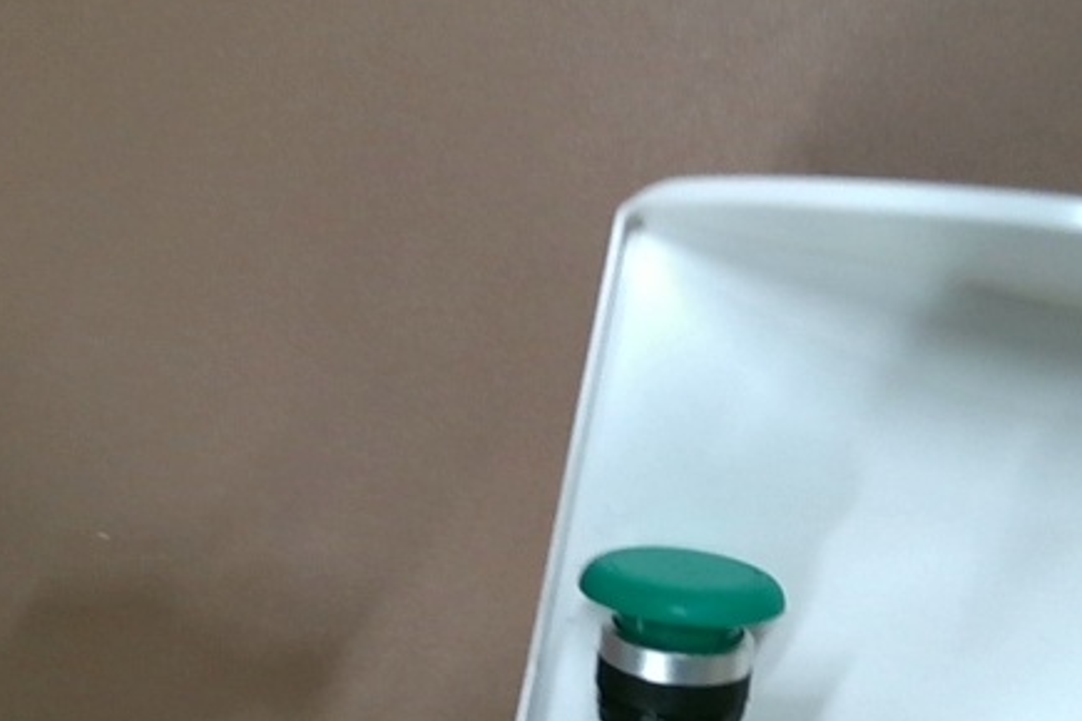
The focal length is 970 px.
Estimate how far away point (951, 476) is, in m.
0.19
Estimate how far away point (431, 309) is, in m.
0.28
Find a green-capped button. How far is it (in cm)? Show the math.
Pixel: (677, 600)
Endpoints: (582, 590), (782, 610)
Size in pixels = √((782 − 582)² + (610 − 590)²) = 201 px
Actual size ≈ 3.5 cm
Depth = focal length × actual size ÷ size in pixels = 970 × 3.5 ÷ 201 = 16.9 cm
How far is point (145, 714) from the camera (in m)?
0.29
